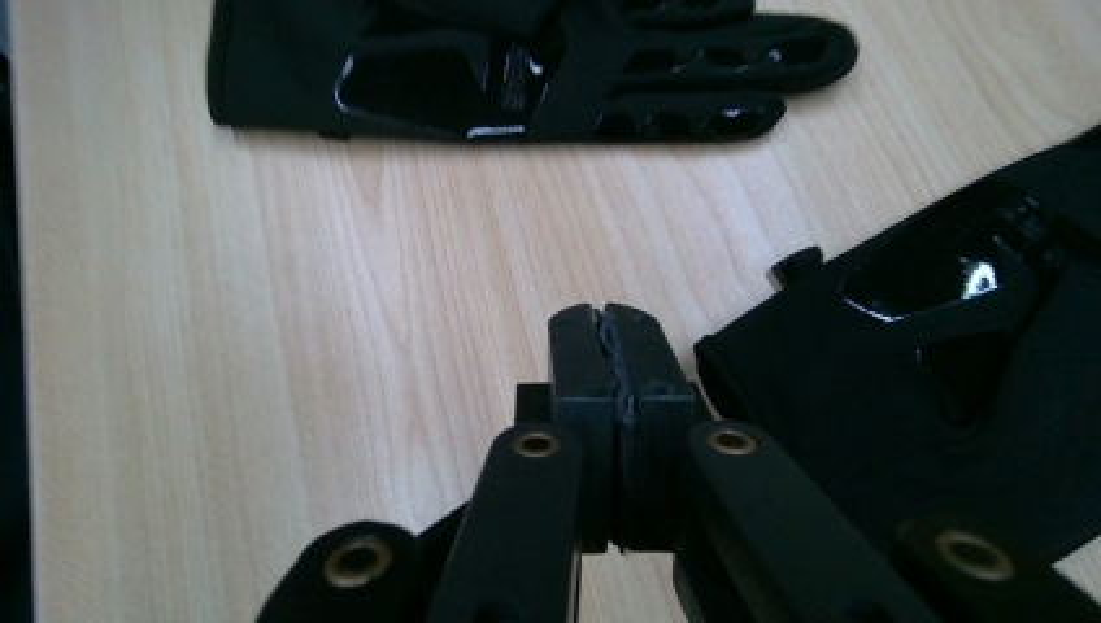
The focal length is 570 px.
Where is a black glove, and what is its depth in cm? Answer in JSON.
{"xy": [460, 71], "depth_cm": 19.1}
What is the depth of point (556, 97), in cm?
18.9
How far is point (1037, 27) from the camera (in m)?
0.198
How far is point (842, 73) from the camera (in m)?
0.191
